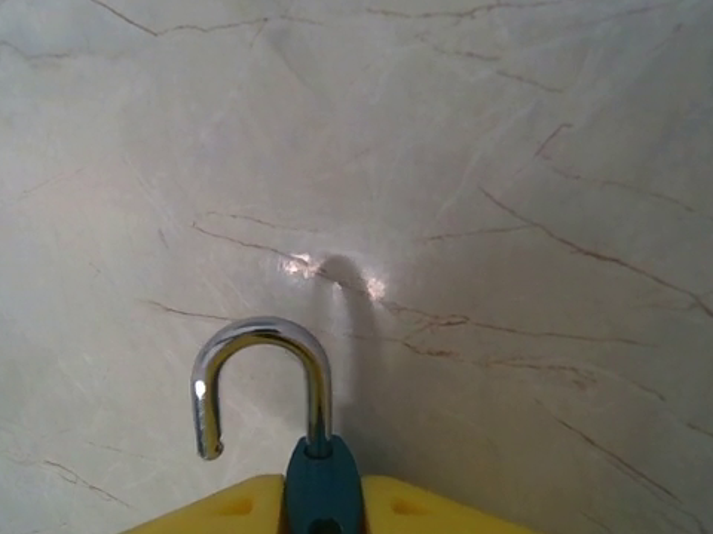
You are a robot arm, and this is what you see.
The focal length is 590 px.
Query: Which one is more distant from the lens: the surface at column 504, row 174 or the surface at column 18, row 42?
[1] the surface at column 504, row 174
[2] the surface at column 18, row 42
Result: [2] the surface at column 18, row 42
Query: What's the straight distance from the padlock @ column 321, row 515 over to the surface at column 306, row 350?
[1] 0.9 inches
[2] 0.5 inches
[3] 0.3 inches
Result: [1] 0.9 inches
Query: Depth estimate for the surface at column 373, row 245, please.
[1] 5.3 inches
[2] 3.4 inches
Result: [2] 3.4 inches
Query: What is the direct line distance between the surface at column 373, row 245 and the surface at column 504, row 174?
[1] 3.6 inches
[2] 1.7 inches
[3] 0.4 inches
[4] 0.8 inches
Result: [4] 0.8 inches
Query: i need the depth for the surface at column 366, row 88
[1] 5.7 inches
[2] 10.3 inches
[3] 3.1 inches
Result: [3] 3.1 inches
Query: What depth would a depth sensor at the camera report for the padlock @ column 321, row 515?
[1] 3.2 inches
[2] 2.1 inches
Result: [1] 3.2 inches
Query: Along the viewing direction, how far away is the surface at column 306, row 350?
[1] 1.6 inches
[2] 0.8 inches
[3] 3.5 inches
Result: [3] 3.5 inches
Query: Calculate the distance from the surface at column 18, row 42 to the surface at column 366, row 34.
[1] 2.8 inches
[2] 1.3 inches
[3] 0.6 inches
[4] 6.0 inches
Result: [1] 2.8 inches
